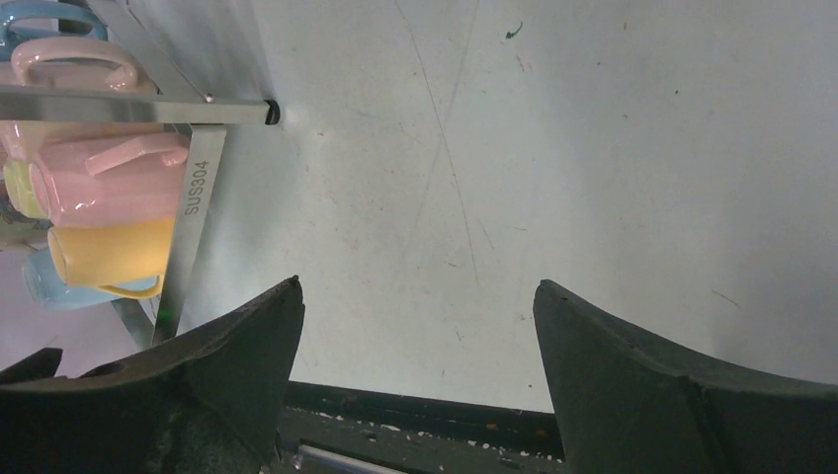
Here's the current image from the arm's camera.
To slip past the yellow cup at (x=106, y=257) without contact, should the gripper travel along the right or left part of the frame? right
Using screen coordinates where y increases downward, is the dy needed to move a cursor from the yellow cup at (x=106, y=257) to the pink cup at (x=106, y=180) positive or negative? negative
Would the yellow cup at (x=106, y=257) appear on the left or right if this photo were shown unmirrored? left
